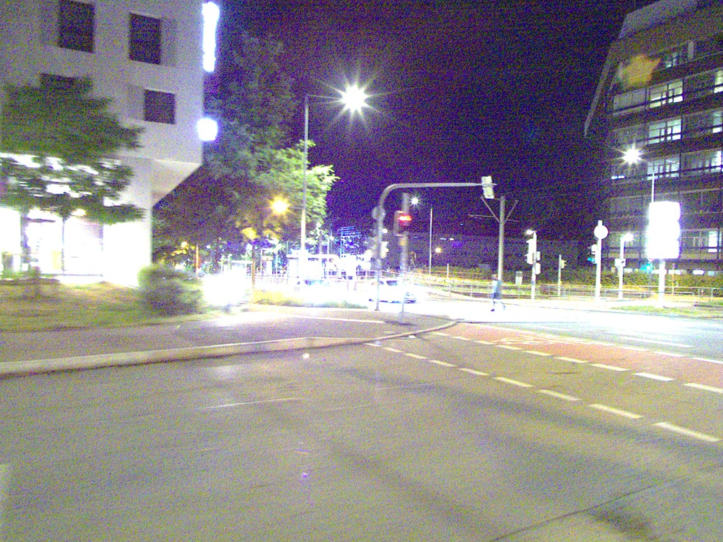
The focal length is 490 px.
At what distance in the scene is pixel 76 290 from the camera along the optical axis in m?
13.9

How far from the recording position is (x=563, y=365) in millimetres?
7863

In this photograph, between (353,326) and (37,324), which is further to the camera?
(353,326)

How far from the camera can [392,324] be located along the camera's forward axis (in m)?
12.1

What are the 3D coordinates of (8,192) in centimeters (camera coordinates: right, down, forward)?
(-810, -174, 1076)

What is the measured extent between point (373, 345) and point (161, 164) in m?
16.3

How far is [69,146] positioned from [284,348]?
8183 mm

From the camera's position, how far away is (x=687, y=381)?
278 inches

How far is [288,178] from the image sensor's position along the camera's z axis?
93.2 ft

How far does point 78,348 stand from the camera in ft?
22.3

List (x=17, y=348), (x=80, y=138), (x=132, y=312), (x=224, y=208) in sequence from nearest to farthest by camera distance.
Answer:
(x=17, y=348) < (x=132, y=312) < (x=80, y=138) < (x=224, y=208)

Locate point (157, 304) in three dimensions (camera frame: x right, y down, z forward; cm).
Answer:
(-444, 69, 1038)

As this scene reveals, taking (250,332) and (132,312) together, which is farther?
(132,312)

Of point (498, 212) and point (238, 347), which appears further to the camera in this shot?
point (498, 212)

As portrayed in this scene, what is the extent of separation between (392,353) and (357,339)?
159cm

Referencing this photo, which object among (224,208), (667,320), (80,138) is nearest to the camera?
(80,138)

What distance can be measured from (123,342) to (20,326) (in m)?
2.19

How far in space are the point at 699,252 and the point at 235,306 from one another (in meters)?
54.6

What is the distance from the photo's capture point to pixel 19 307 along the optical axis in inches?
403

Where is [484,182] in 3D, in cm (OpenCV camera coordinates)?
(586, -412, 2413)

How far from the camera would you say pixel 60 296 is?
12458 mm

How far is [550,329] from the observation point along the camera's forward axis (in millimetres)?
12658

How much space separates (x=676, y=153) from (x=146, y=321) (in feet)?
195
